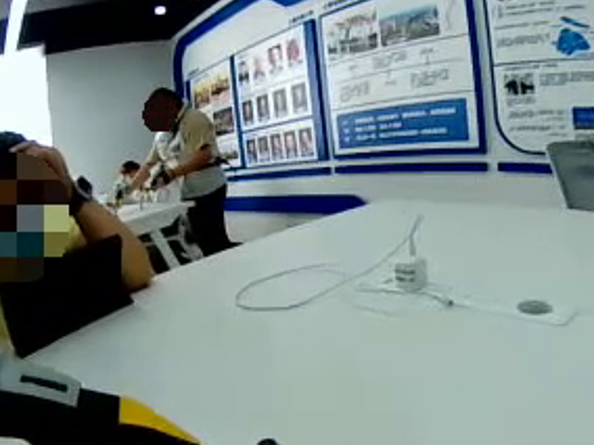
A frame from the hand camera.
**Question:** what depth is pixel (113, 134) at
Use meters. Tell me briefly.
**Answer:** In this image, the depth of pixel (113, 134) is roughly 4.518 meters.

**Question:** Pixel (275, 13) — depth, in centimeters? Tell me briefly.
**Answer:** The distance from the camera to pixel (275, 13) is 331.7 centimeters.

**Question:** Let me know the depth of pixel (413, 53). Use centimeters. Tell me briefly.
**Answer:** The depth of pixel (413, 53) is 244.2 centimeters.

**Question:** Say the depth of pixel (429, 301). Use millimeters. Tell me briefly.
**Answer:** Looking through the camera, pixel (429, 301) is about 508 millimeters away.

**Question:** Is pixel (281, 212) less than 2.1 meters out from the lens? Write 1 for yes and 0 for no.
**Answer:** 0

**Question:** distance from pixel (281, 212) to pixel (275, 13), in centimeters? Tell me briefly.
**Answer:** The actual distance between pixel (281, 212) and pixel (275, 13) is close to 169.7 centimeters.

